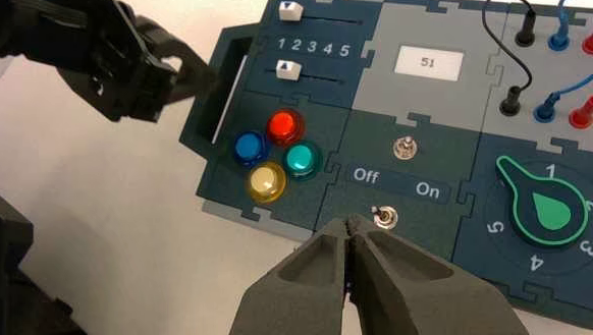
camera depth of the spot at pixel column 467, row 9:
33.5 cm
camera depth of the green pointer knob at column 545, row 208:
25.7 cm
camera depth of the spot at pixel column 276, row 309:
7.8 cm
